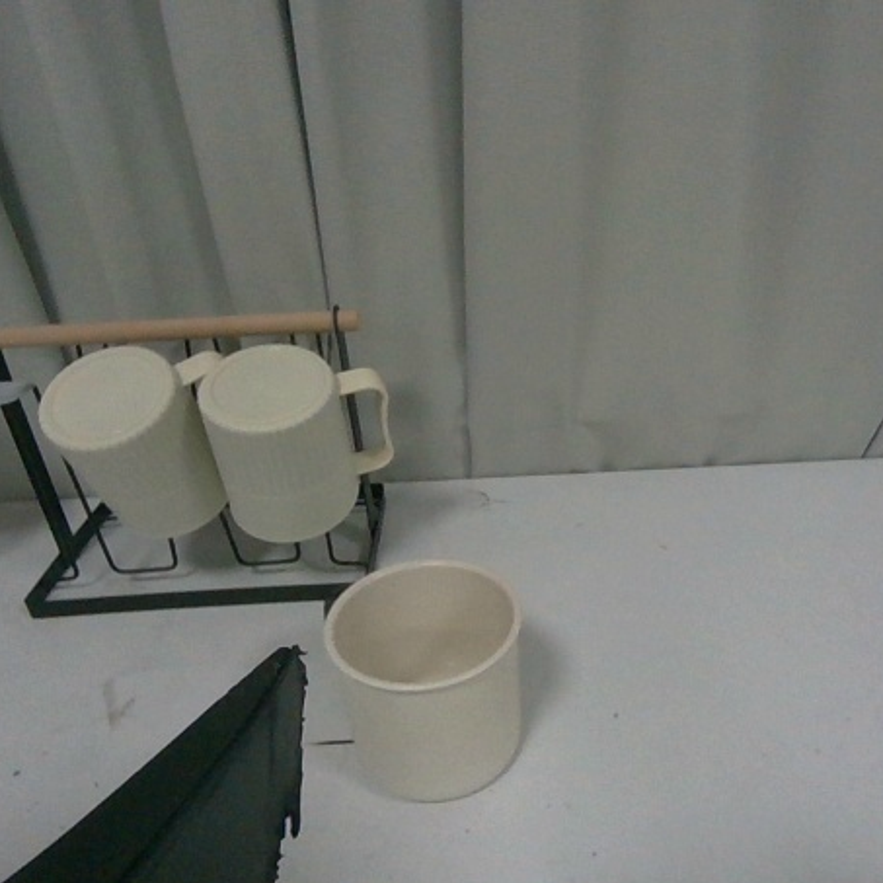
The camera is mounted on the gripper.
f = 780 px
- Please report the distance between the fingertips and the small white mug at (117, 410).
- Approximately 405mm.
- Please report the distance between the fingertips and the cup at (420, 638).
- Approximately 358mm.
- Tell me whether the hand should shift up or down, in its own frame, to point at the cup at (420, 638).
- Down.
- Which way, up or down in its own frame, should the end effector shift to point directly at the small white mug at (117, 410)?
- Down.
